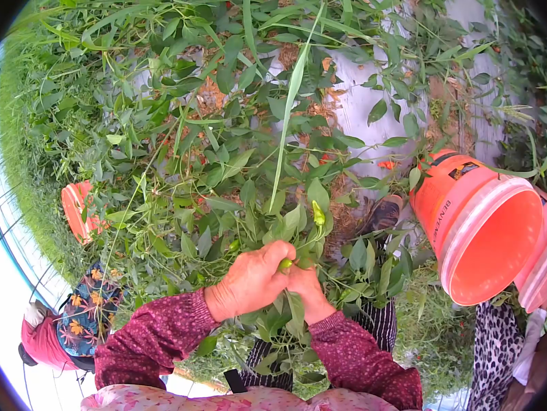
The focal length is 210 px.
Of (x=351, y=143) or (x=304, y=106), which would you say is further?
(x=304, y=106)

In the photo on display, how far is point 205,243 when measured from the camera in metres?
0.365

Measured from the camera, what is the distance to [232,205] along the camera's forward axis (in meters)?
0.341

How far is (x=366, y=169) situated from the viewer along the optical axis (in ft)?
1.761

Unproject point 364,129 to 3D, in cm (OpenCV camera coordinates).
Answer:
(23.4, -19.4, 47.8)

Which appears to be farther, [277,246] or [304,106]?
[304,106]

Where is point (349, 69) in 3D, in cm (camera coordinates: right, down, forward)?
(18.4, -33.3, 41.1)

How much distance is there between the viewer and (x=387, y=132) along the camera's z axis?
0.460m

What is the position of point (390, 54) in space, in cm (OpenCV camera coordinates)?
(21.3, -27.6, 26.4)

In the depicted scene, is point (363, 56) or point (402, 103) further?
point (402, 103)

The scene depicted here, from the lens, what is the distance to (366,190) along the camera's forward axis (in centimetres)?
56.6

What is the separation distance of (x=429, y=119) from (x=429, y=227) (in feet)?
1.028

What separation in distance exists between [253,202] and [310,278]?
0.633 ft

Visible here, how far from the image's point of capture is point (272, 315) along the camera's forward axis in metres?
0.324

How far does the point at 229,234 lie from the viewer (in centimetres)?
42.3

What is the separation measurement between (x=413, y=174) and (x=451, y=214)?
13.0 centimetres

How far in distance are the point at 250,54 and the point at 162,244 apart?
49.2 cm

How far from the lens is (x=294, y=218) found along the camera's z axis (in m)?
0.312

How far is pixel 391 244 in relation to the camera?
48.4 centimetres

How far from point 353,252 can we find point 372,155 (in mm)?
271

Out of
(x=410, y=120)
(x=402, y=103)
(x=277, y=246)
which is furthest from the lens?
(x=402, y=103)

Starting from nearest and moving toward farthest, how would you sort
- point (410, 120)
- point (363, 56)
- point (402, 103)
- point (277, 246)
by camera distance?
1. point (277, 246)
2. point (363, 56)
3. point (410, 120)
4. point (402, 103)

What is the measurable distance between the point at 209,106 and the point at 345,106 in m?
0.389
